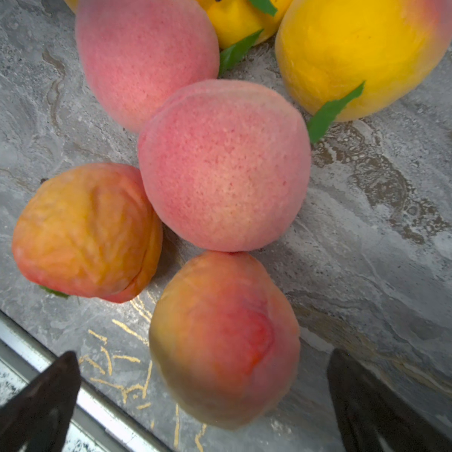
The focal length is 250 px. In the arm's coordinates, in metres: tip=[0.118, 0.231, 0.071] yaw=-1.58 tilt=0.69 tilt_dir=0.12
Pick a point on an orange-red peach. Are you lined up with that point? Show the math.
Orange-red peach: at (224, 341)
Going straight down, the gripper lands at: (208, 365)
Gap right in the picture ≈ 0.007 m
Gap up in the picture ≈ 0.010 m
Picture right, in the arm's axes = (cos(yaw), sin(yaw)) = (cos(-1.58), sin(-1.58)) = (-0.009, -1.000)
Picture up, in the arm's axes = (-sin(yaw), cos(yaw)) = (1.000, -0.009)
Move = gap right × picture right + gap up × picture up = 0.007 × (-0.009, -1.000) + 0.010 × (1.000, -0.009) = (0.010, -0.007) m
Goal = tip + move = (0.118, 0.231) + (0.010, -0.007) = (0.128, 0.224) m
Distance to move = √(0.010² + (-0.007)²) = 0.012 m
Lined up (within 0.02 m)? 0.012 < 0.02, so yes
